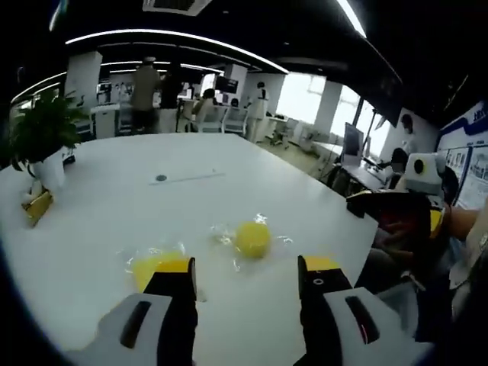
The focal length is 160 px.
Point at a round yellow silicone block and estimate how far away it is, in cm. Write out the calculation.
Location: (252, 238)
Opposite edges: (235, 237), (270, 242)
Apparent size = √((270 - 235)² + (242 - 237)²) = 35 px
Physical size ≈ 7.3 cm
Depth = focal length · physical size / apparent size = 160 · 7.3 / 35 = 33.4 cm
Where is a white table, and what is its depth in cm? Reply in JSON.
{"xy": [114, 207], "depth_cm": 31.7}
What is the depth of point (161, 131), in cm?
246.2
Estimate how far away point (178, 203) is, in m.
0.412
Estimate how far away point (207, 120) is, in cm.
235.7
